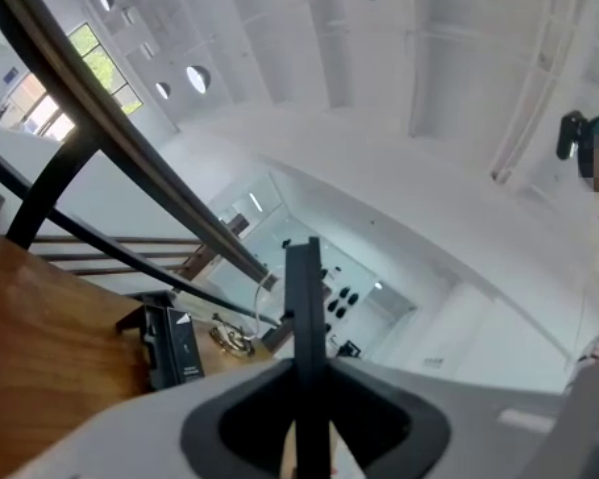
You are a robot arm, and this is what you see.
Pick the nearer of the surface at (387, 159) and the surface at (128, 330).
the surface at (128, 330)
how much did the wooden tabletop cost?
Can't tell its price from a photo.
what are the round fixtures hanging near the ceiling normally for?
Lighting the room.
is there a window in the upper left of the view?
Yes, there's a window with dark frames up in that corner.
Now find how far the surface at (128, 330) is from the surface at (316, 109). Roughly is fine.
14 feet
